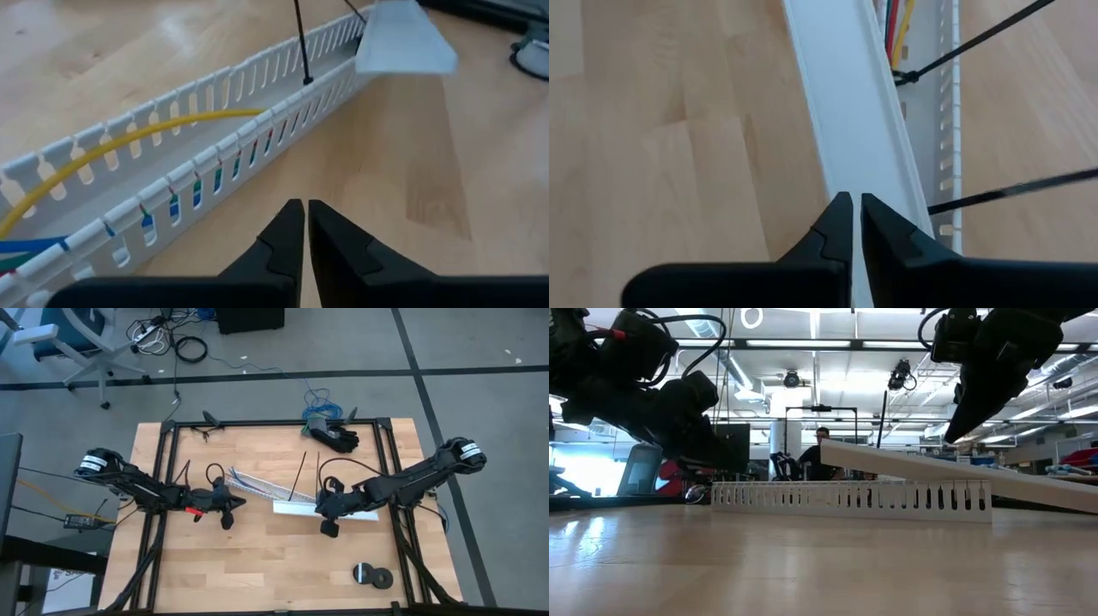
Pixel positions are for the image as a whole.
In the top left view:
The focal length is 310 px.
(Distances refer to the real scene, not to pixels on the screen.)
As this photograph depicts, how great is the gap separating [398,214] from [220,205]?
0.375 feet

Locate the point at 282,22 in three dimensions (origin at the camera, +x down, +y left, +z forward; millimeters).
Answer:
(-160, -10, 378)

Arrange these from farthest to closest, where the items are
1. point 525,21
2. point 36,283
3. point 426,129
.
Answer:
point 525,21 → point 426,129 → point 36,283

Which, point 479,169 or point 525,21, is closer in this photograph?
point 479,169

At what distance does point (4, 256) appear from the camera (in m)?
0.13

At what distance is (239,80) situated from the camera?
0.21m

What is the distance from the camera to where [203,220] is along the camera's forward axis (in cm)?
17.2

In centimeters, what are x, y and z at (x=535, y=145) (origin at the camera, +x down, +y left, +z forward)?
(-0.8, -24.6, 28.3)

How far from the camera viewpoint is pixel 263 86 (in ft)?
0.81

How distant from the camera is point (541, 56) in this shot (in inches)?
15.10

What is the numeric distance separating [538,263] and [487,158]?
96mm

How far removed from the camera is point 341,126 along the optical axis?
253mm

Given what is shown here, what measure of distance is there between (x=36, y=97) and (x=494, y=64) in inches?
19.64

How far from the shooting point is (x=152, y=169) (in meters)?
0.19

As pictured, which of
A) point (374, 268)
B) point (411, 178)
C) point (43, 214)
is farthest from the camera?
point (411, 178)

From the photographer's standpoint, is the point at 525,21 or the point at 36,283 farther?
the point at 525,21

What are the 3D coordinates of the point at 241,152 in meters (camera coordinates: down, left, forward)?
(-0.001, 0.018, 0.166)

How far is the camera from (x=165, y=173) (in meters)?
0.19

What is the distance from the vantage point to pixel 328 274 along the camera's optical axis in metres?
0.08

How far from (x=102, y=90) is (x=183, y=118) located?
98mm

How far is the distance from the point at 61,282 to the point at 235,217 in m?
0.09

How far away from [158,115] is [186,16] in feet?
0.72
